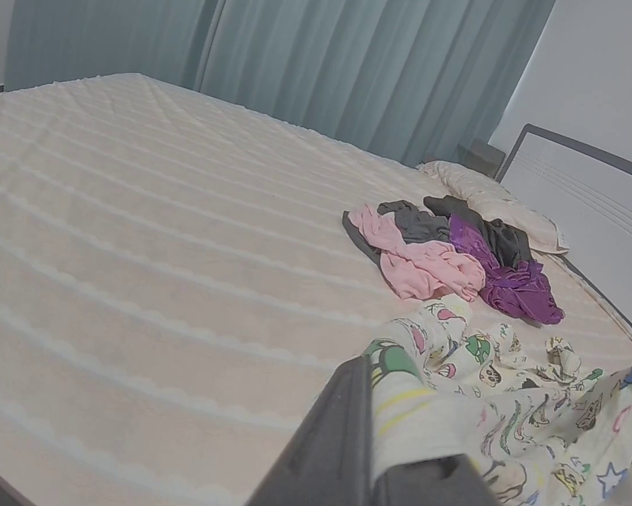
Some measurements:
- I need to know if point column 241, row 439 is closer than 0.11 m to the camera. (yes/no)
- No
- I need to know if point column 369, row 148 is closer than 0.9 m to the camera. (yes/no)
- No
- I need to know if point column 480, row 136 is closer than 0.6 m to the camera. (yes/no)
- No
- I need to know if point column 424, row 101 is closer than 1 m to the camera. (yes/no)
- No
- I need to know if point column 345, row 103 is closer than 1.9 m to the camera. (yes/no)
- Yes
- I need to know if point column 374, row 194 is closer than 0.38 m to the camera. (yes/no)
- No
